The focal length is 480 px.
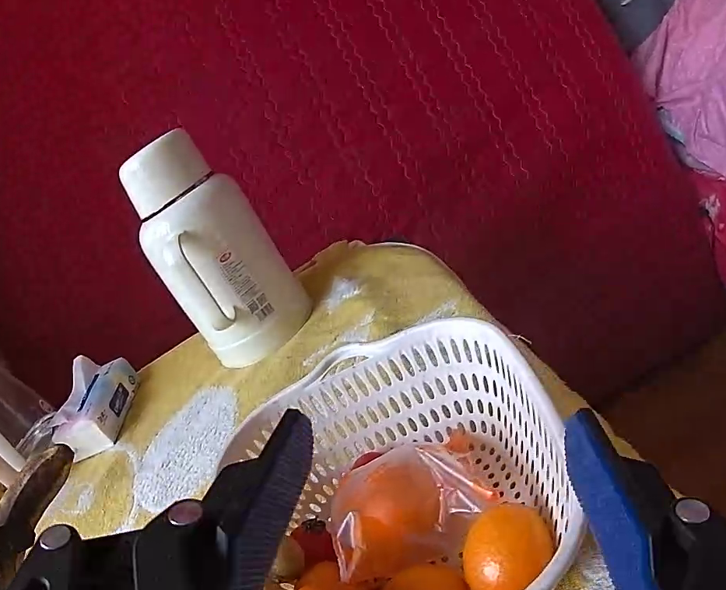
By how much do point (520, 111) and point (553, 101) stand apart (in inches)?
3.25

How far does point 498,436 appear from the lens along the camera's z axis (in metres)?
0.232

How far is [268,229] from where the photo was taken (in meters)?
0.988

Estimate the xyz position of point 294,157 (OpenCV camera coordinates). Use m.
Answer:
(-0.147, -0.283, 0.960)

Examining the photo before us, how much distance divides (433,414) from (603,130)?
92.6cm

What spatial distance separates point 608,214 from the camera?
946 millimetres

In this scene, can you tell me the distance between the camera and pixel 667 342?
1003mm

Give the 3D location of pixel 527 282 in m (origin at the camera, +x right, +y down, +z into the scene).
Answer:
(0.353, -0.028, 0.986)

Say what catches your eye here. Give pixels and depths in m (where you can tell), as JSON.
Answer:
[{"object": "clear plastic bag", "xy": [408, 502]}, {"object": "red tomato", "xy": [315, 538], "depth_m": 0.209}]

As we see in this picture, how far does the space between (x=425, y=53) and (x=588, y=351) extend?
763 millimetres

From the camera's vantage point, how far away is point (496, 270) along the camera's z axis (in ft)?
3.228

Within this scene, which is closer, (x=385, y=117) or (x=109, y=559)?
(x=109, y=559)

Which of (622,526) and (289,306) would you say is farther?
(289,306)

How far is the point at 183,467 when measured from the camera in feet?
1.250

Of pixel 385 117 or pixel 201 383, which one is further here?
pixel 385 117

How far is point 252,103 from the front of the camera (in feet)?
3.084

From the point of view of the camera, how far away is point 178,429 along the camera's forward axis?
1.441 feet

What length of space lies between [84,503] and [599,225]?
1.048 metres
